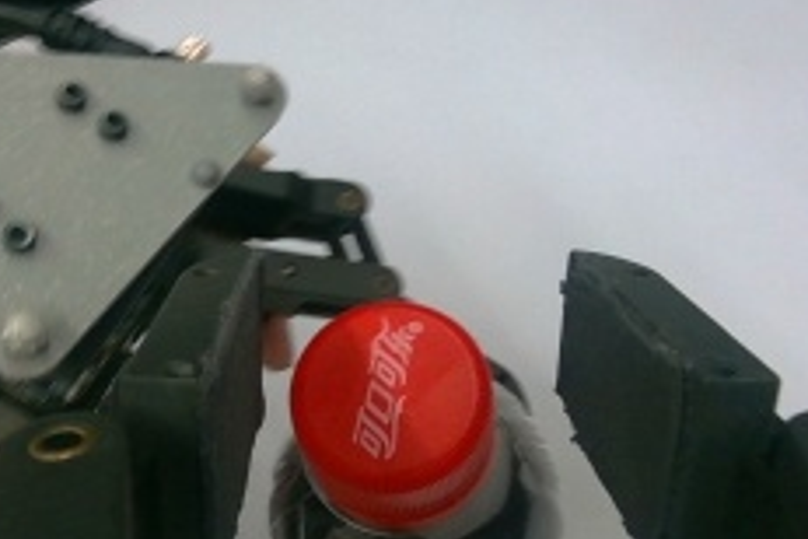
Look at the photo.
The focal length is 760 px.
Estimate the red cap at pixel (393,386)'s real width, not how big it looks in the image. 3.0 centimetres
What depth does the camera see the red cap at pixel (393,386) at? 11.5 centimetres
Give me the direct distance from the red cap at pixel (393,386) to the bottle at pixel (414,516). 2.0 centimetres
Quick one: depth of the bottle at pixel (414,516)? 11.7 centimetres
